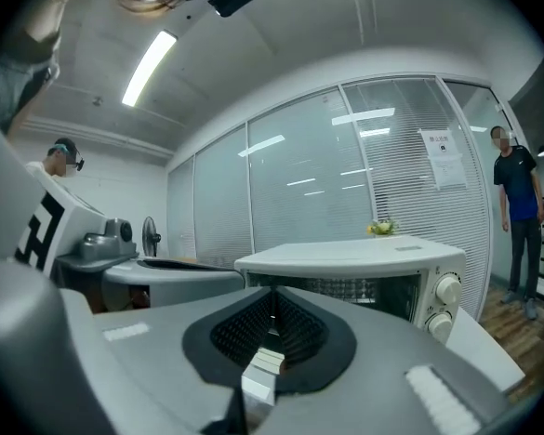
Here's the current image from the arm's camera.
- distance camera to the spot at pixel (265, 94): 5 ft.
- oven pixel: (366, 270)
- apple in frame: Nope.
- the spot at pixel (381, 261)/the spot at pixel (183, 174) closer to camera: The spot at pixel (381, 261).
